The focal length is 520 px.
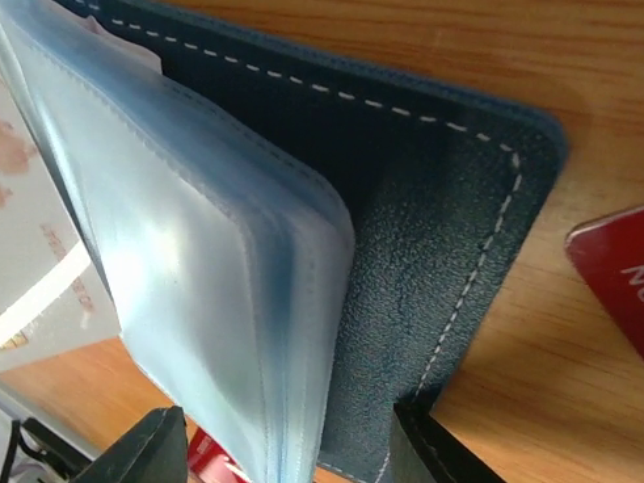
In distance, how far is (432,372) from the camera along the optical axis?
0.087 m

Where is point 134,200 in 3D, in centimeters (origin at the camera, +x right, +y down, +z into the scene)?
(-2.9, -0.6, 7.7)

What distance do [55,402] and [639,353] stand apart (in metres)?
0.345

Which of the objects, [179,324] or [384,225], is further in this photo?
[179,324]

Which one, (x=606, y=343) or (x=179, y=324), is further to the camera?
(x=179, y=324)

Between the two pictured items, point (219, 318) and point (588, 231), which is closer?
point (588, 231)

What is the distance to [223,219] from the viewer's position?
0.062m

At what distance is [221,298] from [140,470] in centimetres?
2.6

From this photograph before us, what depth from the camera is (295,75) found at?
0.065m

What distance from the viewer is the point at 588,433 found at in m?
0.079

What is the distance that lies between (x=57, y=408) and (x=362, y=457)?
0.966 feet

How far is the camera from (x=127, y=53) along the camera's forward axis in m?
0.070

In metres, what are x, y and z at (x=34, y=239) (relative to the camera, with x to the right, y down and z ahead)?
(-0.061, 0.000, 0.104)

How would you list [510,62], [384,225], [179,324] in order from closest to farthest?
1. [510,62]
2. [384,225]
3. [179,324]

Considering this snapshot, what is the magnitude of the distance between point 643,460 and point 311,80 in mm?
71

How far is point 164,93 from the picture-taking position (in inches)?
2.62

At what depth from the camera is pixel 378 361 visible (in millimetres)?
91

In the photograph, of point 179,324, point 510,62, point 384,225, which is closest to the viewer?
point 510,62

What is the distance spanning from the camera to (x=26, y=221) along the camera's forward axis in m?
0.102

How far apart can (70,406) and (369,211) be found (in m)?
0.302

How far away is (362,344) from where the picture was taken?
90mm

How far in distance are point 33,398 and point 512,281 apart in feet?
1.316

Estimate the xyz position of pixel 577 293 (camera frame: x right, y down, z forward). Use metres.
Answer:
(0.031, 0.006, 0.064)
